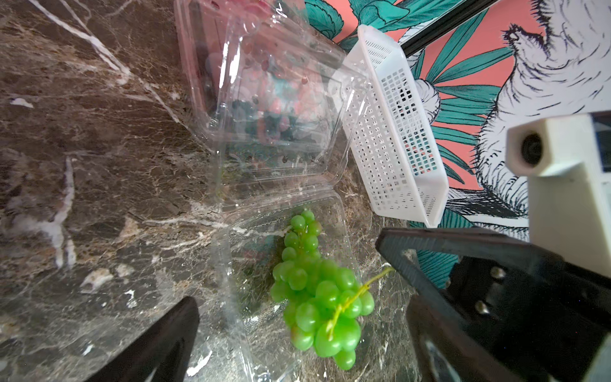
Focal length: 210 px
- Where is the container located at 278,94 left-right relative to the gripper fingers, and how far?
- Left: 2.0 cm.
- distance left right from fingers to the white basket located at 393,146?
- Right: 15.3 cm.
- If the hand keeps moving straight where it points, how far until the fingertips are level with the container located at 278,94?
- Approximately 15.7 cm.
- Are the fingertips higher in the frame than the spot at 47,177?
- No.
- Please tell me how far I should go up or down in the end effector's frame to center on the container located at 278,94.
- Up: 6.8 cm.
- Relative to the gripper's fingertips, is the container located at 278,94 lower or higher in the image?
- Higher.
